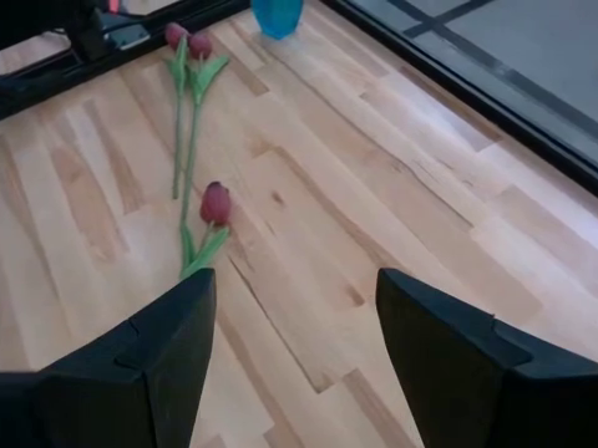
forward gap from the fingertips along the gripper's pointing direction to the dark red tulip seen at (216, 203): 32 centimeters
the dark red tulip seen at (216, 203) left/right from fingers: 7 centimeters left
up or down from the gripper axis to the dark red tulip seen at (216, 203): down
